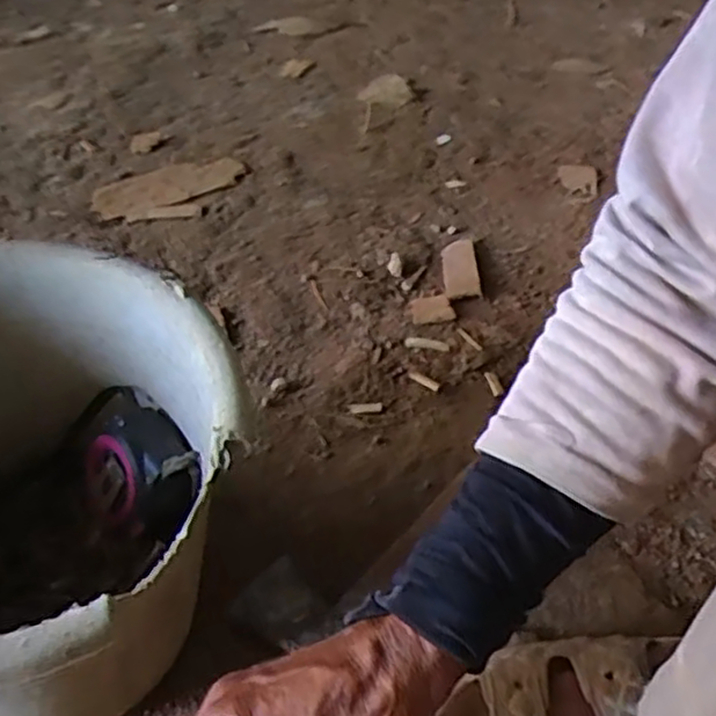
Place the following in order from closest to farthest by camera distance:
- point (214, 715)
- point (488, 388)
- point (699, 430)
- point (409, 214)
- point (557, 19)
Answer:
1. point (214, 715)
2. point (699, 430)
3. point (488, 388)
4. point (409, 214)
5. point (557, 19)

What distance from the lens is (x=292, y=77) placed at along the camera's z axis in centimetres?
106.0

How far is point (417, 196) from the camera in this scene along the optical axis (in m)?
0.85

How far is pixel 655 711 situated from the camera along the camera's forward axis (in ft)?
0.92

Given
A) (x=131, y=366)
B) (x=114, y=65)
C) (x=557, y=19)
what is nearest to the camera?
(x=131, y=366)

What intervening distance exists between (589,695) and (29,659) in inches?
11.04

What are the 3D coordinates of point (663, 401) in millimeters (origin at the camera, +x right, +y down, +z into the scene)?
(132, 19, 328)

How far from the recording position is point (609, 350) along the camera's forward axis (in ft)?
1.09

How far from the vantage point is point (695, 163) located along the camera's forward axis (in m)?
0.30

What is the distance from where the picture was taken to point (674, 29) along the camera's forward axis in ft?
3.90

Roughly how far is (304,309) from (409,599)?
44.5 centimetres

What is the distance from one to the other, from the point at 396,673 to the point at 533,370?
0.15 m

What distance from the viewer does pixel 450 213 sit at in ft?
2.73

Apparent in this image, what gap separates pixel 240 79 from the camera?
105.8 cm

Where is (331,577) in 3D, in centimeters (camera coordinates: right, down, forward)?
(-1.7, 14.7, 50.6)

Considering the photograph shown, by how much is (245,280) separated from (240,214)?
11.6 cm

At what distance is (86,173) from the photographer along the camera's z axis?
868 millimetres

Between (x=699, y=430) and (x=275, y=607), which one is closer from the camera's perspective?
(x=699, y=430)

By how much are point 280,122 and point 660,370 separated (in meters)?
0.75

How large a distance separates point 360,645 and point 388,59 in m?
0.96

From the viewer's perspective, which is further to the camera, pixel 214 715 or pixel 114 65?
pixel 114 65

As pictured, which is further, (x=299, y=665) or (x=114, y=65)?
(x=114, y=65)

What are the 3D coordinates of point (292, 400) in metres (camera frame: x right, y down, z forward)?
(-0.055, 0.036, 0.642)
